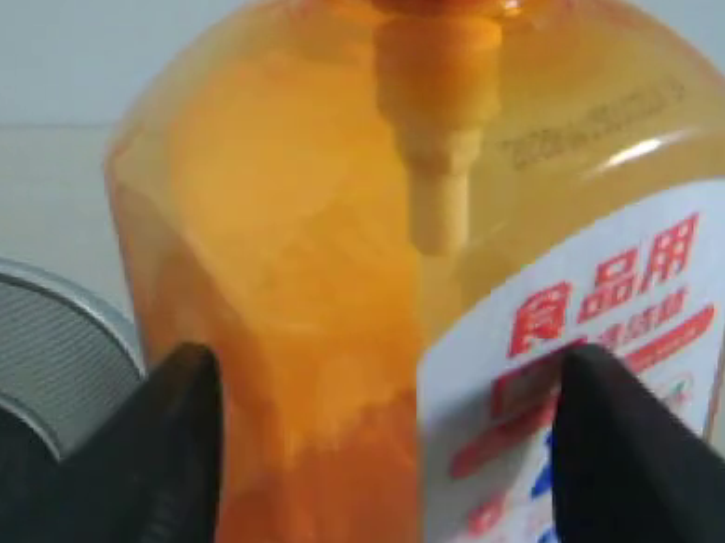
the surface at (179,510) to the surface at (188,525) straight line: 0.5 centimeters
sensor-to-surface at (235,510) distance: 12.9 centimeters
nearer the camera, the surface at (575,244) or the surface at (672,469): the surface at (672,469)
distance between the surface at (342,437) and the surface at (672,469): 4.0 centimeters
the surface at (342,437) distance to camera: 11.3 centimeters
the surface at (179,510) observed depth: 9.9 centimeters
